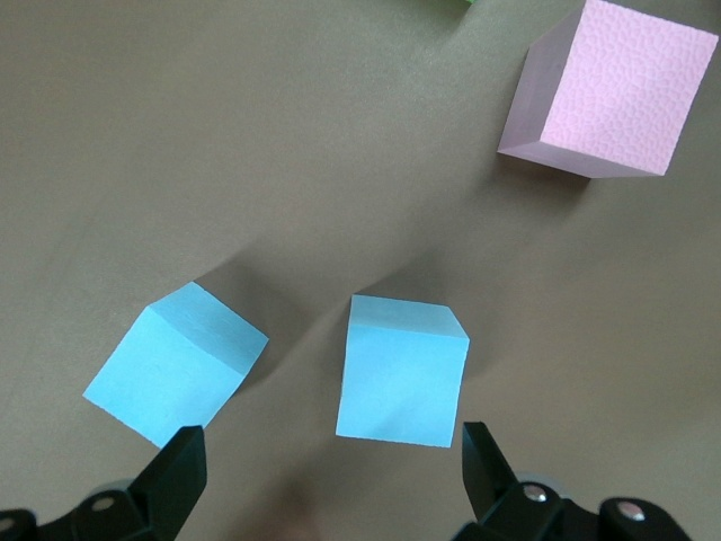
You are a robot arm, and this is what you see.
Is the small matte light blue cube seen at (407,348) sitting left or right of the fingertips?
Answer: right
